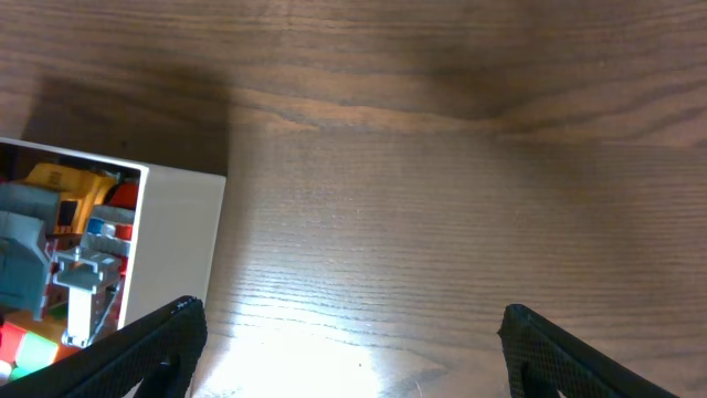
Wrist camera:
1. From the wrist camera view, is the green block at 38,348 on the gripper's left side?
Yes.
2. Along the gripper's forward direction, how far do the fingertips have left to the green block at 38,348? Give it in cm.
10.3
